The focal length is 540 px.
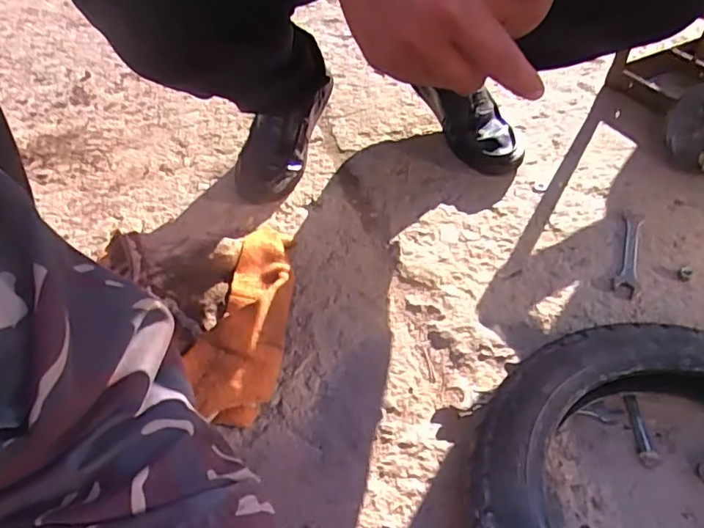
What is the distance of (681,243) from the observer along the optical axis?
71.5 centimetres

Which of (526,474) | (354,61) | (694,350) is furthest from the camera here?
(354,61)

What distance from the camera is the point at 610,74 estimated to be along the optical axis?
0.929 meters

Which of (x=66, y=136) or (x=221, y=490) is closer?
(x=221, y=490)

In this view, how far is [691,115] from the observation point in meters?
0.750

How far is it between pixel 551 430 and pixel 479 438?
0.212 ft

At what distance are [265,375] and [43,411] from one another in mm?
359

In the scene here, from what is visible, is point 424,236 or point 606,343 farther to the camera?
point 424,236

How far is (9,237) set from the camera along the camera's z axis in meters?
0.261

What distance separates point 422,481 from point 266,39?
485mm

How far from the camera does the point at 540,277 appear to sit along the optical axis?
0.690 meters

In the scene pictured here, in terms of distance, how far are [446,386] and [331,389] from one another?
4.97 inches

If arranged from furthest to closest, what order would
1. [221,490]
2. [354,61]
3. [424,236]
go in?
1. [354,61]
2. [424,236]
3. [221,490]

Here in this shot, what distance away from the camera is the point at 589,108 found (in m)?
0.928

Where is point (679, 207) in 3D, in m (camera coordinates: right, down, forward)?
(0.456, -0.079, 0.759)

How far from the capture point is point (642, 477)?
52.3cm

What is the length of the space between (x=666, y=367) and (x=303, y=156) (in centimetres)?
54.9

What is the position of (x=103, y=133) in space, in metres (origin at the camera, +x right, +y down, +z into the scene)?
(-0.416, -0.218, 0.913)

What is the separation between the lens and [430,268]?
709 millimetres

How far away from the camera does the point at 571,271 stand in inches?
27.30

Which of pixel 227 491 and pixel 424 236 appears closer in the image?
pixel 227 491

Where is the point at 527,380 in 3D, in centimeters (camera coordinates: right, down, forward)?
(16.8, 11.1, 52.0)

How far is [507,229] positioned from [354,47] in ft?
1.656
